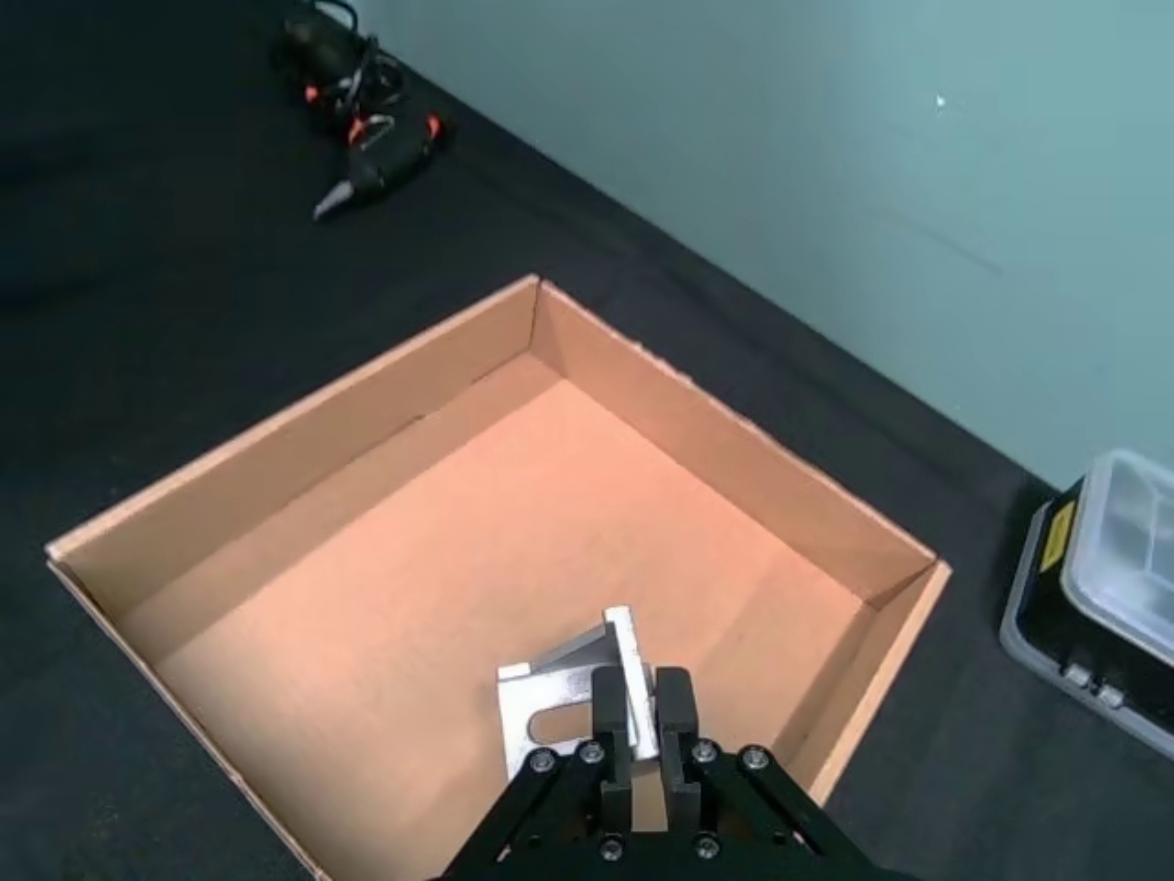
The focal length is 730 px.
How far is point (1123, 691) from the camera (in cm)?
25.8
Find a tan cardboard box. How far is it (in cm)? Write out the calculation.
Position in the image: (323, 588)
Endpoints: (237, 785), (803, 463)
Size in the image = √((803 − 237)² + (785 − 463)²) = 651 px
True size ≈ 21.2 cm
Distance = focal length × true size ÷ size in the image = 730 × 21.2 ÷ 651 = 23.8 cm
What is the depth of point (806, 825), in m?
0.117
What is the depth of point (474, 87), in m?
0.857
